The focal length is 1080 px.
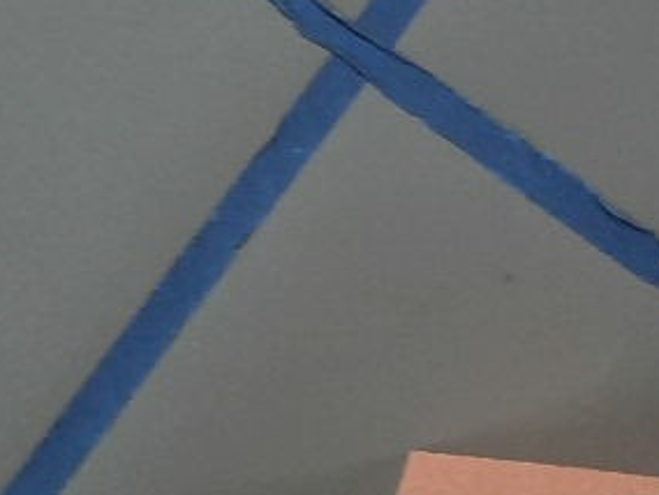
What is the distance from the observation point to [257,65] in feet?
0.756

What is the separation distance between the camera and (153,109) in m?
0.233

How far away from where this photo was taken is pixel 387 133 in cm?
22.7

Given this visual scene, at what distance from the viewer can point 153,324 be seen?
0.757 ft

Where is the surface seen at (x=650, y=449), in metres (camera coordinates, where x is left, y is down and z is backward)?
(-0.066, 0.042, -0.218)

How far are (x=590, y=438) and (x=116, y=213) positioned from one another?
0.110 meters

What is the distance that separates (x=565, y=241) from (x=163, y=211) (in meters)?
0.085

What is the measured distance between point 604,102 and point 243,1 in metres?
0.080

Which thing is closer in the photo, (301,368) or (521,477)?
(521,477)

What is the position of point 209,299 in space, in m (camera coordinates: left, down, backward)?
(0.025, 0.011, -0.230)

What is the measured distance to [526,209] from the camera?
0.730 ft

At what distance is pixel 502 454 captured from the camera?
0.221m

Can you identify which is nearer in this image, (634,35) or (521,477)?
(521,477)

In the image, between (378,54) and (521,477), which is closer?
(521,477)

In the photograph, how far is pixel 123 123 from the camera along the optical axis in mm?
233

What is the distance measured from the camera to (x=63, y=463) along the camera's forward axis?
0.761 ft

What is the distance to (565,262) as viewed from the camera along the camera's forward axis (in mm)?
221

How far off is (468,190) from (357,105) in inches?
1.17

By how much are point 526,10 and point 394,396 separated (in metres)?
0.086

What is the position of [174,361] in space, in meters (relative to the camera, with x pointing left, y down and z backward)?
(0.032, 0.024, -0.230)
